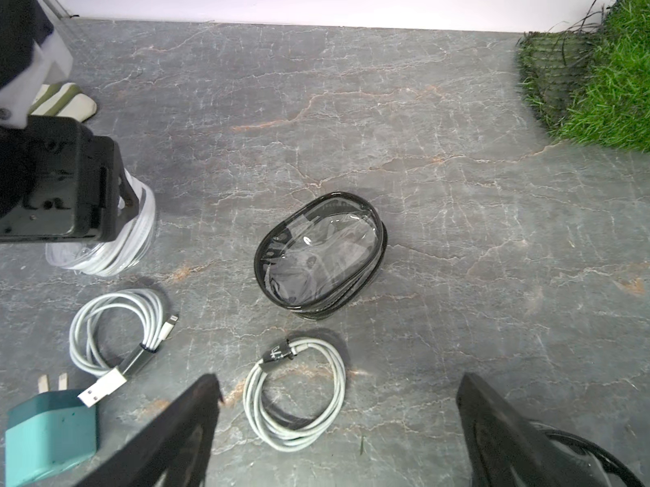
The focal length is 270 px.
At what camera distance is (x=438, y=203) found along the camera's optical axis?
255 millimetres

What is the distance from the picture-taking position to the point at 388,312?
0.732 feet

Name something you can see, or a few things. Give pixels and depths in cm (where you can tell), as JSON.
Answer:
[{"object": "teal charger block", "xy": [50, 434], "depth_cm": 18.9}, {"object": "coiled white cable", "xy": [295, 392]}]

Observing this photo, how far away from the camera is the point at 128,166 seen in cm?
32.6

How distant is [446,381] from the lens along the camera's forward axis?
0.651 ft

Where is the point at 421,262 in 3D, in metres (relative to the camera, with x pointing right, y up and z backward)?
(0.085, -0.015, -0.235)

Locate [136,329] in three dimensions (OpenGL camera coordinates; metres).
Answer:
(-0.165, -0.070, -0.248)

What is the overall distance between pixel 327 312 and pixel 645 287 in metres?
0.25

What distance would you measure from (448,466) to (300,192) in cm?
23.8

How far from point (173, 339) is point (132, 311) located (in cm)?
5.1

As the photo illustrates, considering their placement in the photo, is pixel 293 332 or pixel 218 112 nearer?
pixel 293 332

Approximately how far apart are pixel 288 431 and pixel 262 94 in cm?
34.0

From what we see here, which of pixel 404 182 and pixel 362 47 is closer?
pixel 404 182

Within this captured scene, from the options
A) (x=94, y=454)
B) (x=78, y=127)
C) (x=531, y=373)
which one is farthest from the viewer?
(x=94, y=454)

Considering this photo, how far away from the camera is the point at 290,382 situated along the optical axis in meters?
0.21

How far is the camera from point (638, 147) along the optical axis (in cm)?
24.3

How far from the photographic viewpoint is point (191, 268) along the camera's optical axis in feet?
0.86

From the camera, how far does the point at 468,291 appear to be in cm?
22.0
